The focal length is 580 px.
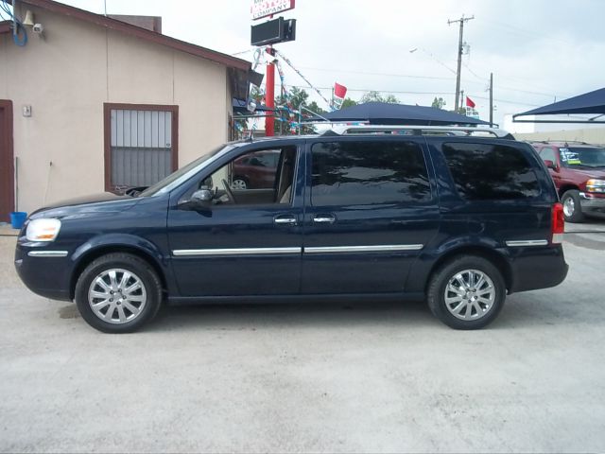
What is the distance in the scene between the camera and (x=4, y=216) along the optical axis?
10453 millimetres

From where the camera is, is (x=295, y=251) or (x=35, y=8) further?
(x=35, y=8)

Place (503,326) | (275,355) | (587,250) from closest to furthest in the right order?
1. (275,355)
2. (503,326)
3. (587,250)

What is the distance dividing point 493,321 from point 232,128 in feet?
31.1

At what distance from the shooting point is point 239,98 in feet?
57.1

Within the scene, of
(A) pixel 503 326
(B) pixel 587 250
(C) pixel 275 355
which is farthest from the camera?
(B) pixel 587 250

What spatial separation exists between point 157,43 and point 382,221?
268 inches

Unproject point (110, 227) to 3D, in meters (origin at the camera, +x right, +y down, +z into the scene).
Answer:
(-1.66, 0.00, 5.05)

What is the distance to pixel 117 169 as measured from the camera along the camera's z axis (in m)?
10.6

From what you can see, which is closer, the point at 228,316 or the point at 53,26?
the point at 228,316

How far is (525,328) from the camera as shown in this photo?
568 cm

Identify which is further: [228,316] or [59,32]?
[59,32]

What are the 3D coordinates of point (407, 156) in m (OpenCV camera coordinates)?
(0.98, -0.66, 5.46)

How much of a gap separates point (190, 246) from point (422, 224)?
210 cm

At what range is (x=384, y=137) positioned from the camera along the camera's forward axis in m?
5.48

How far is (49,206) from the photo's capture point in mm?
5430

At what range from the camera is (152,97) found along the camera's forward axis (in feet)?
34.8

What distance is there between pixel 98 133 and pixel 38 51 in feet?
5.67

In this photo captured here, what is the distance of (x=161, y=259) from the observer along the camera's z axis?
5.13 meters

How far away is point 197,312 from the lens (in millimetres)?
5980

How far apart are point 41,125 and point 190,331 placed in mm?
6778

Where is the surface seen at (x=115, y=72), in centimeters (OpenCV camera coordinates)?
(-335, -277, 1048)

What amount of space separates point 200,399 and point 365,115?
1132 cm
